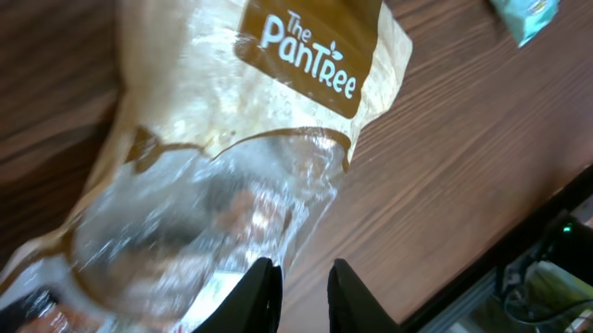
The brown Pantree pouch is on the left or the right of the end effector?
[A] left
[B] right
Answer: [A] left
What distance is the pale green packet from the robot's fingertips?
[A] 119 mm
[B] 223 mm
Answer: [B] 223 mm
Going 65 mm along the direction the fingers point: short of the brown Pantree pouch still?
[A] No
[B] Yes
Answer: [A] No
